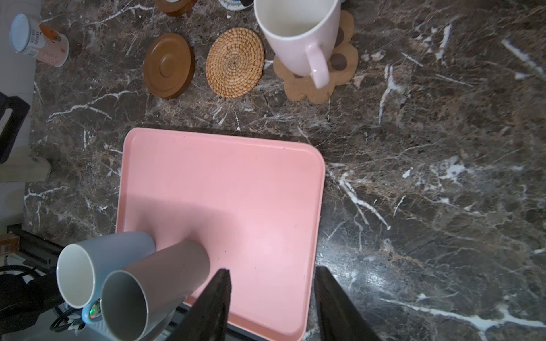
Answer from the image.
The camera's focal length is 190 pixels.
### At what distance from the camera does pixel 224,74 appear?
314 millimetres.

### What's the depth to pixel 494,209?
212 millimetres.

### Which sits further from the lens, pixel 167,13 or pixel 294,164?
Pixel 167,13.

### How far away from the viewer does pixel 400,45 sit?
242 millimetres.

### Along the viewing direction, how far away is pixel 160,257?
263 millimetres.

